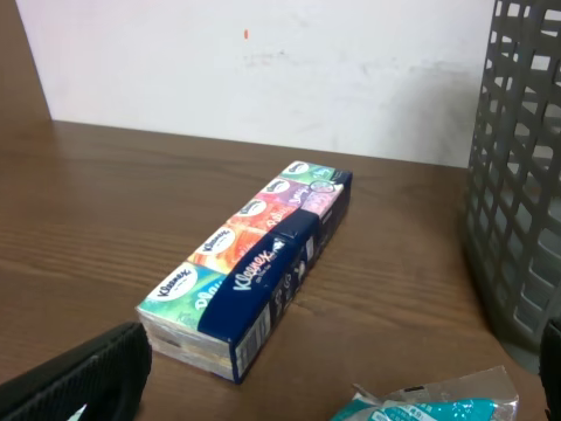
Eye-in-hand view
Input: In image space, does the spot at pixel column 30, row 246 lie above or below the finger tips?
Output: above
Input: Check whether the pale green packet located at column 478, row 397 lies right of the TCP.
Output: yes
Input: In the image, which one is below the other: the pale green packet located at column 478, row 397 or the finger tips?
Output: the pale green packet located at column 478, row 397
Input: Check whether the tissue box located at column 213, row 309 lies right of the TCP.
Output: no
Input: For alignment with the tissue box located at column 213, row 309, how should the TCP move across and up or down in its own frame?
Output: 76 millimetres to the left, 97 millimetres down
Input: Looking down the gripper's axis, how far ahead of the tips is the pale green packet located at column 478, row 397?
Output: 53 millimetres
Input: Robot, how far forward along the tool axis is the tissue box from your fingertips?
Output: 127 millimetres
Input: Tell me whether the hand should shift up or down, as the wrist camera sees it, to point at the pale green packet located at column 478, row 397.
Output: down
